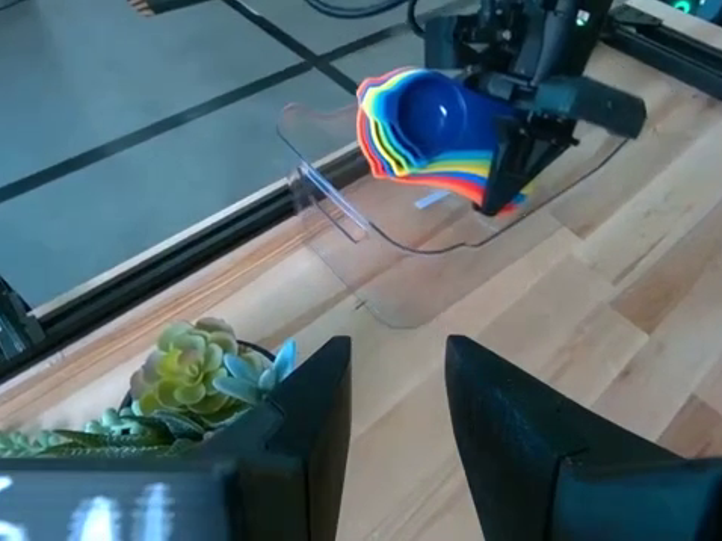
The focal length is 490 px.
[request] Is the small potted succulent @ x=200, y=383 inside 0.4 m of the manipulator's finger tips? (Y/N)
[reply] Y
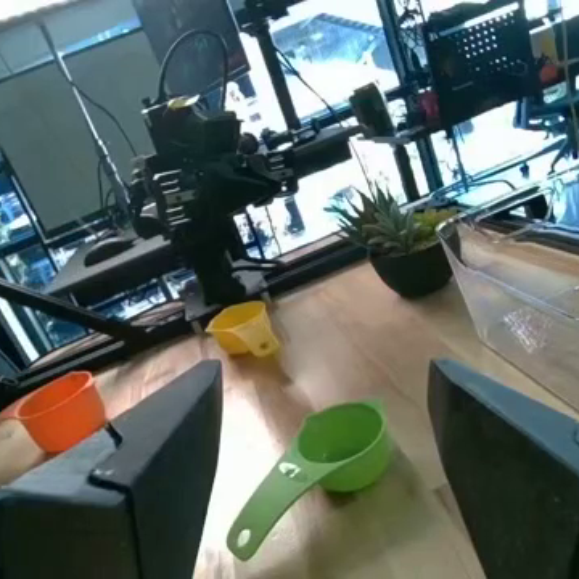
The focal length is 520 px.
[request] Is the green measuring cup @ x=344, y=427 inside 0.5 m of the manipulator's finger tips? (Y/N)
[reply] Y
